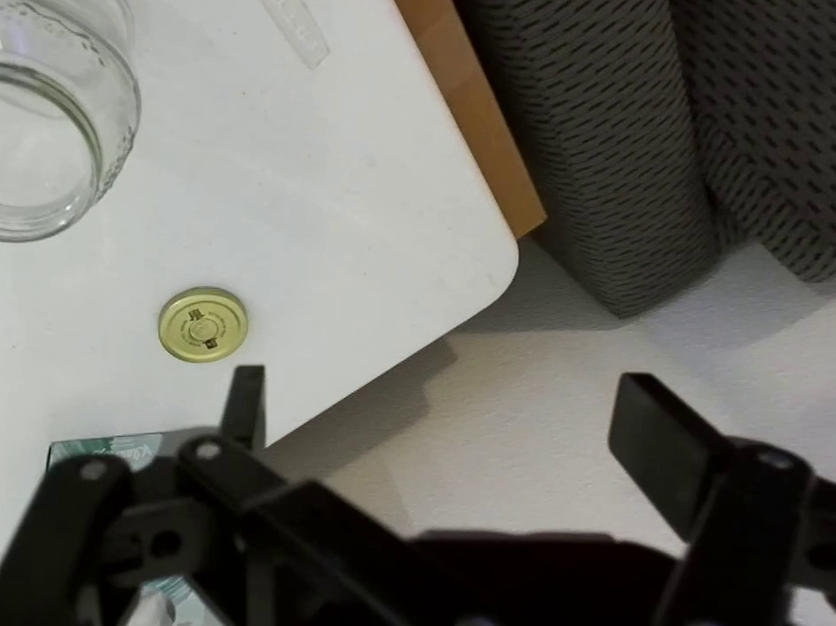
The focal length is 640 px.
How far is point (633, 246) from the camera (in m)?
0.63
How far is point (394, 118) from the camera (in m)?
0.42
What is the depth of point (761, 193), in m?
0.55
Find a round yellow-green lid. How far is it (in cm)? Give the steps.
Position in the image: (203, 320)
Edges: (159, 324), (247, 324)
Size in pixels = 247 - 159 = 88 px
True size ~ 6.4 cm
Depth = focal length * true size / size in pixels = 640 * 6.4 / 88 = 46.5 cm
